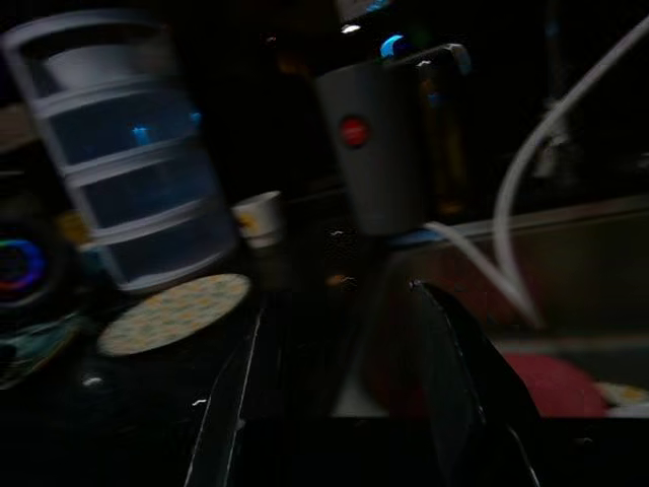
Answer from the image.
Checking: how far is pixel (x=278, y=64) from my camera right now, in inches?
28.0 in

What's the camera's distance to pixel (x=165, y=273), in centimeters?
67.2 cm

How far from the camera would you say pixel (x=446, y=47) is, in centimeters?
53.1 cm

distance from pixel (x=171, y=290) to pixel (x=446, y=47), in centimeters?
51.5 cm

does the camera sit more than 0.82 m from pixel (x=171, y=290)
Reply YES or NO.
NO

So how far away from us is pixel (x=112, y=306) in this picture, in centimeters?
62.5 cm

